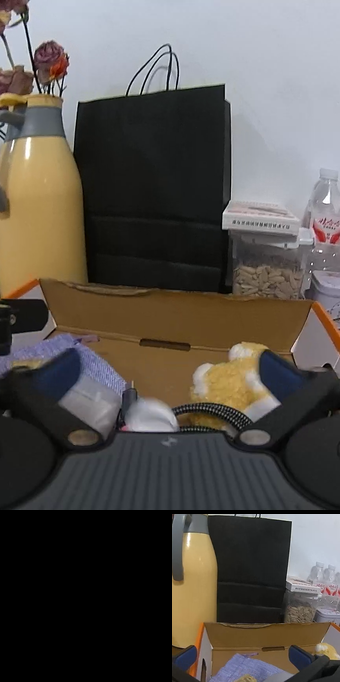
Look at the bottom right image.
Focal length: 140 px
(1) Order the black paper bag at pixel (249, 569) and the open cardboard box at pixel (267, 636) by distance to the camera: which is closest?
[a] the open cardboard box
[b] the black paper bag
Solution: a
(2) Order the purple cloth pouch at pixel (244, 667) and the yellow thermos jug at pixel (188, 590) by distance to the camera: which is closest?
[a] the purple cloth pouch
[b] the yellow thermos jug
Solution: a
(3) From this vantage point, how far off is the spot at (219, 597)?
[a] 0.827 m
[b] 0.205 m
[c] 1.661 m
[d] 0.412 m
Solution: d
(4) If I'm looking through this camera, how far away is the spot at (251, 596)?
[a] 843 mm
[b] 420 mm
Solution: b
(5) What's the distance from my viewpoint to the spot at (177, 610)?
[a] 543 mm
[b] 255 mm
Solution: b
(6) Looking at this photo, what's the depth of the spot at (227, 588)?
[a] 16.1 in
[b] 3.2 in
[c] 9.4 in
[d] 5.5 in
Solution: a
